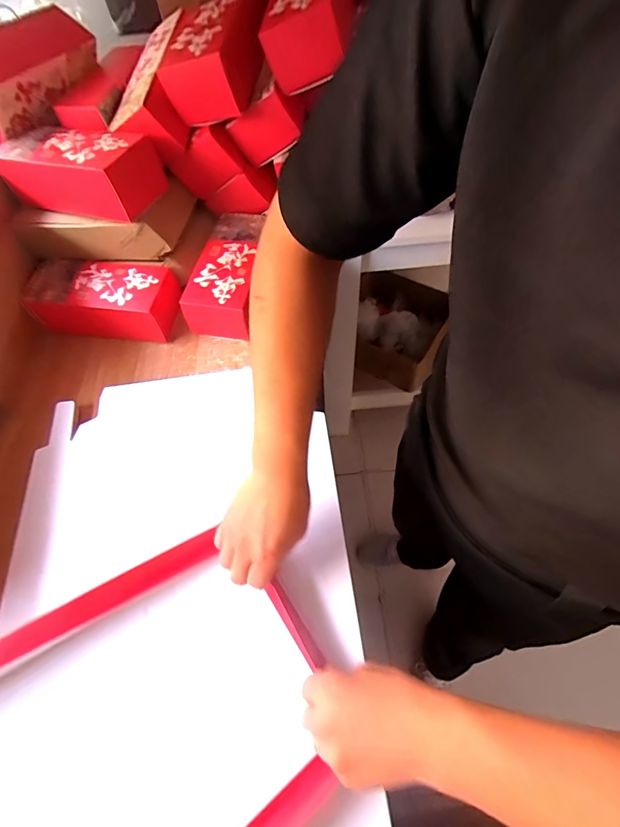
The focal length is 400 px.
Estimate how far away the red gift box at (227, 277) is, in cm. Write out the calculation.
Endpoints: (230, 214), (212, 337)
Actual size ≈ 19.0 cm
Size in pixels = √((230 − 212)² + (337 − 214)²) = 124 px
Depth = focal length × actual size / size in pixels = 400 × 19.0 / 124 = 61.3 cm
